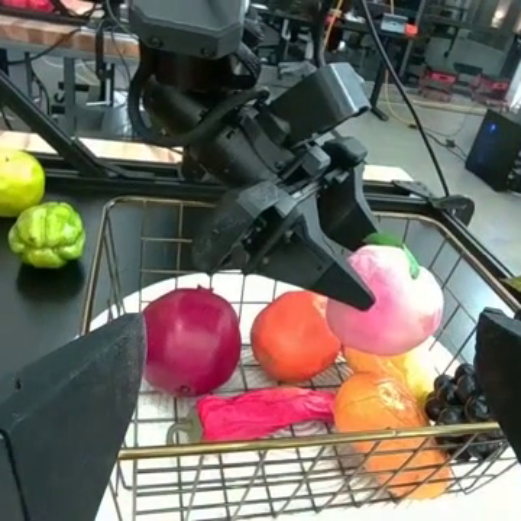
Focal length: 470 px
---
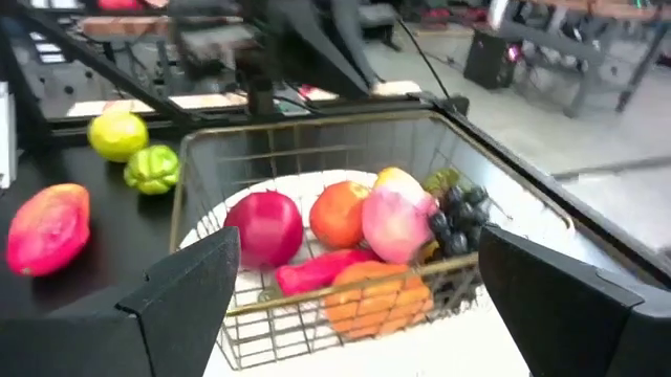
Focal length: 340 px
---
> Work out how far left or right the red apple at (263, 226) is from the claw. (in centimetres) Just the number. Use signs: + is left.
7.6
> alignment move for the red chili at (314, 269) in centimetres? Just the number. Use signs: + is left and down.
[3.0, 13.3]
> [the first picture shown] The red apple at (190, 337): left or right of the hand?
left
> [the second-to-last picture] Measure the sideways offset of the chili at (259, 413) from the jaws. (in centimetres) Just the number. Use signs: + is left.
2.2
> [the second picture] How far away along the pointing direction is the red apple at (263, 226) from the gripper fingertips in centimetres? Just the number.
18.9
